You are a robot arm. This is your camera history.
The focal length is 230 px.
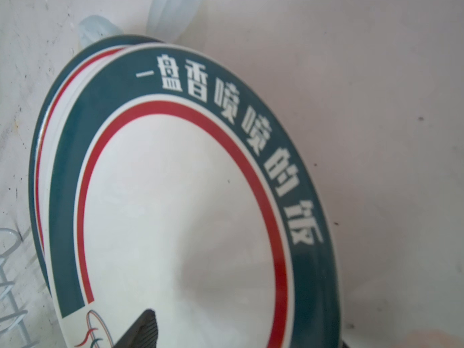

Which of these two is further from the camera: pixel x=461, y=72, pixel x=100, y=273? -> pixel x=100, y=273
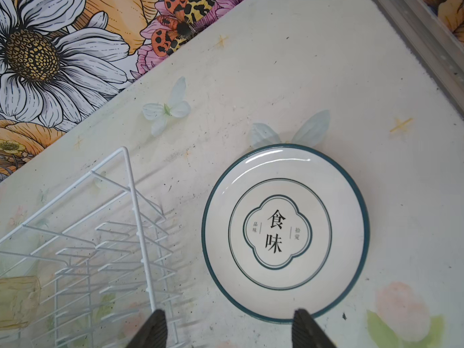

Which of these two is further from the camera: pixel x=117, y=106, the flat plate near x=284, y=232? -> pixel x=117, y=106
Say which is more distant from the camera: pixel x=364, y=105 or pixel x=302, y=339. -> pixel x=364, y=105
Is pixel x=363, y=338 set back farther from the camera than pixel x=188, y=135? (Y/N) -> N
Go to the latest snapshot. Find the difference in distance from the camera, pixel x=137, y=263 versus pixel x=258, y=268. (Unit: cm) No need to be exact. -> 10
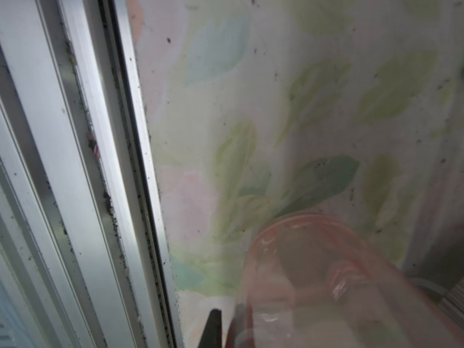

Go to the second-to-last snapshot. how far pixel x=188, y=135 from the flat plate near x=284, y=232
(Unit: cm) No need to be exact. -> 22
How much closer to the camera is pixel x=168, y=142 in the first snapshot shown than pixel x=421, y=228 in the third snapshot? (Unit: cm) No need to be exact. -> 2
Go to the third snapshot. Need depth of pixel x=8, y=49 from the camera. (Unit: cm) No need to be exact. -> 10
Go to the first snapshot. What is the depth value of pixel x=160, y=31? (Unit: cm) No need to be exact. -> 13
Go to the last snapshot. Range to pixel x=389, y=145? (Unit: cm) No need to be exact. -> 11
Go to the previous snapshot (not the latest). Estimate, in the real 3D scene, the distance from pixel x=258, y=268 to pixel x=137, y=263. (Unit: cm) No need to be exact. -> 21
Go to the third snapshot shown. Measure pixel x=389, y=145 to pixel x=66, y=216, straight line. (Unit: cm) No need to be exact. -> 17
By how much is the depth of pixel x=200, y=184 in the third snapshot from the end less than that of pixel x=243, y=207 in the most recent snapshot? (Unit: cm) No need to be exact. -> 2
